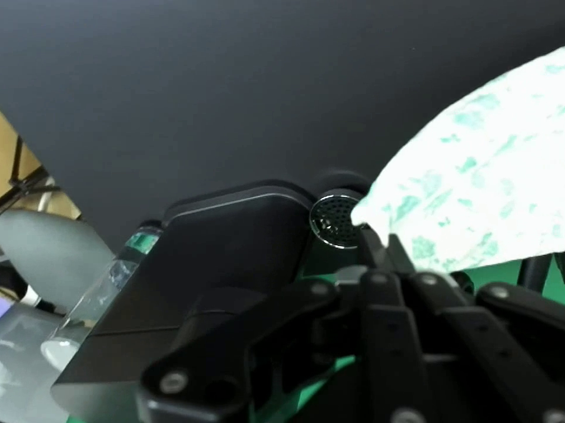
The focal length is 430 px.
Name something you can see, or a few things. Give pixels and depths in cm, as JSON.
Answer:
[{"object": "black machine", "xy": [218, 252], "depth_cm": 54.5}, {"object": "white cloth", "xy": [500, 170], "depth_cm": 16.6}]

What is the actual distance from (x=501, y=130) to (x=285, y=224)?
41.7cm

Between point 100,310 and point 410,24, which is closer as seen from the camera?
point 410,24

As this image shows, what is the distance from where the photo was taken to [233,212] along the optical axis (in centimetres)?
61.1

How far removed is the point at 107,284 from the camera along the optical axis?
0.66m

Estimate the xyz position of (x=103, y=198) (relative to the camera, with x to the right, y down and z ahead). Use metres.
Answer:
(-0.290, -0.021, 0.718)

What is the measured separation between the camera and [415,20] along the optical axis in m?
0.43

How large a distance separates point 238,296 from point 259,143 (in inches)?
8.55

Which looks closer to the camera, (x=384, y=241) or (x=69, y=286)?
(x=384, y=241)

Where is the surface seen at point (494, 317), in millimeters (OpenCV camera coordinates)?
(50, 25, 99)

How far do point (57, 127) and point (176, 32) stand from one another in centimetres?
26.4

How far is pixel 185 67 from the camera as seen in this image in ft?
1.74

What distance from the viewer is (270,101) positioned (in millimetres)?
526

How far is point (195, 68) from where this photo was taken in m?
0.53

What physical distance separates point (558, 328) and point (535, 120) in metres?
0.09

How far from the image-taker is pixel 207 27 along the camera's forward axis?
49.2 cm

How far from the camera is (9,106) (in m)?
0.65

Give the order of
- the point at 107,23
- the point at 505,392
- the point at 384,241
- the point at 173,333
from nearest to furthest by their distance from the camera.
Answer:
the point at 505,392
the point at 384,241
the point at 173,333
the point at 107,23
